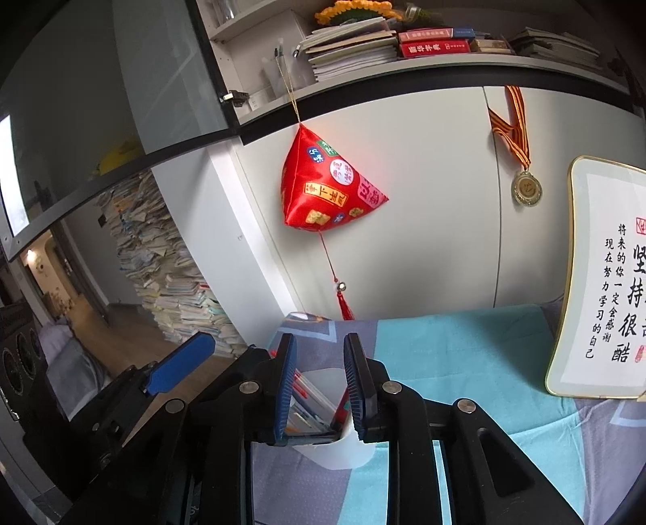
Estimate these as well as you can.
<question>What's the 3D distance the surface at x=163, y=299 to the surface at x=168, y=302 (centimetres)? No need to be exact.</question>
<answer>Around 6 cm</answer>
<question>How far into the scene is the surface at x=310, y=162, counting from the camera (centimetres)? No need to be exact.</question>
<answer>Around 36 cm</answer>
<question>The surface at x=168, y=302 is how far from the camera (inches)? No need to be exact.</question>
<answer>Around 43 in</answer>
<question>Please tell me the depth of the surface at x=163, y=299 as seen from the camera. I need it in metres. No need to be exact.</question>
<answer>Around 1.11 m</answer>
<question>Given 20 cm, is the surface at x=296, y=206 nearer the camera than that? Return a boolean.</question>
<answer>False</answer>
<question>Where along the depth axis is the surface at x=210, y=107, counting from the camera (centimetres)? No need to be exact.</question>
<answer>Around 41 cm</answer>
